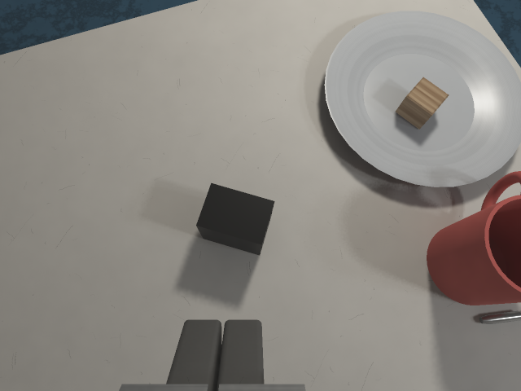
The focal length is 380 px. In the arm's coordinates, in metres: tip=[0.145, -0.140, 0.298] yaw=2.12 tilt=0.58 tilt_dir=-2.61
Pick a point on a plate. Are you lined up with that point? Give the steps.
Plate: at (394, 69)
Where the gripper would land: (237, 325)
Offset right in the picture ~ 0.171 m
Offset up in the picture ~ 0.272 m
Picture right, in the arm's axes = (cos(yaw), sin(yaw)) = (cos(2.12), sin(2.12)) = (-0.522, 0.853)
Picture up, in the arm's axes = (-sin(yaw), cos(yaw)) = (-0.853, -0.522)
Move = offset right * picture right + offset up * picture up = 0.171 * (-0.522, 0.853) + 0.272 * (-0.853, -0.522) = (-0.321, 0.004) m
Goal = tip + move = (0.145, -0.140) + (-0.321, 0.004) = (-0.176, -0.136) m
Length of the move = sqrt((-0.321)**2 + 0.004**2) = 0.321 m
Lined up (within 0.02 m)? 0.321 >= 0.02, so no
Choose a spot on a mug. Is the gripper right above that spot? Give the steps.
Mug: at (471, 257)
Where the gripper would land: (237, 325)
Offset right in the picture ~ 0.181 m
Offset up in the picture ~ 0.050 m
Picture right, in the arm's axes = (cos(yaw), sin(yaw)) = (cos(2.12), sin(2.12)) = (-0.522, 0.853)
Picture up, in the arm's axes = (-sin(yaw), cos(yaw)) = (-0.853, -0.522)
Move = offset right * picture right + offset up * picture up = 0.181 * (-0.522, 0.853) + 0.050 * (-0.853, -0.522) = (-0.137, 0.128) m
Goal = tip + move = (0.145, -0.140) + (-0.137, 0.128) = (0.008, -0.012) m
Length of the move = sqrt((-0.137)**2 + 0.128**2) = 0.187 m
Lined up (within 0.02 m)? 0.187 >= 0.02, so no
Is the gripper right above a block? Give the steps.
Block: at (235, 218)
Where the gripper would land: (237, 325)
Offset right in the picture ~ -0.002 m
Offset up in the picture ~ 0.085 m
Picture right, in the arm's axes = (cos(yaw), sin(yaw)) = (cos(2.12), sin(2.12)) = (-0.522, 0.853)
Picture up, in the arm's axes = (-sin(yaw), cos(yaw)) = (-0.853, -0.522)
Move = offset right * picture right + offset up * picture up = -0.002 * (-0.522, 0.853) + 0.085 * (-0.853, -0.522) = (-0.071, -0.046) m
Goal = tip + move = (0.145, -0.140) + (-0.071, -0.046) = (0.074, -0.186) m
Length of the move = sqrt((-0.071)**2 + (-0.046)**2) = 0.085 m
Lined up (within 0.02 m)? 0.085 >= 0.02, so no
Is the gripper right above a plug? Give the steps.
Plug: at (501, 318)
Where the gripper would land: (237, 325)
Offset right in the picture ~ 0.237 m
Offset up in the picture ~ 0.006 m
Picture right, in the arm's axes = (cos(yaw), sin(yaw)) = (cos(2.12), sin(2.12)) = (-0.522, 0.853)
Picture up, in the arm's axes = (-sin(yaw), cos(yaw)) = (-0.853, -0.522)
Move = offset right * picture right + offset up * picture up = 0.237 * (-0.522, 0.853) + 0.006 * (-0.853, -0.522) = (-0.129, 0.199) m
Goal = tip + move = (0.145, -0.140) + (-0.129, 0.199) = (0.016, 0.059) m
Length of the move = sqrt((-0.129)**2 + 0.199**2) = 0.237 m
Lined up (within 0.02 m)? 0.237 >= 0.02, so no
